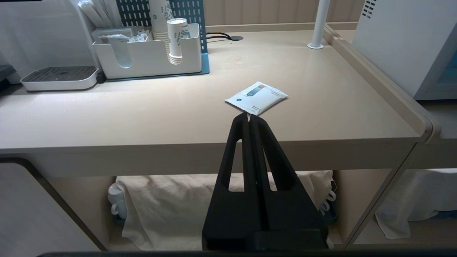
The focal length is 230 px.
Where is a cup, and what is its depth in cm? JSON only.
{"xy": [178, 28], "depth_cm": 61.1}
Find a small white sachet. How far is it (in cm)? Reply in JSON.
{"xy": [261, 95], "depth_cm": 56.9}
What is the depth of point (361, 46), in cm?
71.2
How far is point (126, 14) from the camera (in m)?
0.654
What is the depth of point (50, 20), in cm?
60.2
